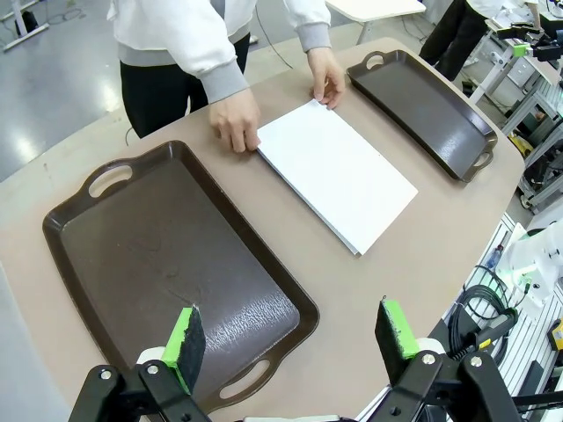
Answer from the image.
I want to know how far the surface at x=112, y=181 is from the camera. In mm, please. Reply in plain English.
It's about 488 mm away.
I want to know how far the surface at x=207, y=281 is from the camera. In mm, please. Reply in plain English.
It's about 452 mm away.
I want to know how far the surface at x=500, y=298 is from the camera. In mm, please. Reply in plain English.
It's about 698 mm away.
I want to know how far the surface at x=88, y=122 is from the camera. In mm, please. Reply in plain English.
It's about 1544 mm away.
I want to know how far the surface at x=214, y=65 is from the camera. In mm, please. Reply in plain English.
It's about 467 mm away.
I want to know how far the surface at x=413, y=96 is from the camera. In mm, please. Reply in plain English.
It's about 743 mm away.
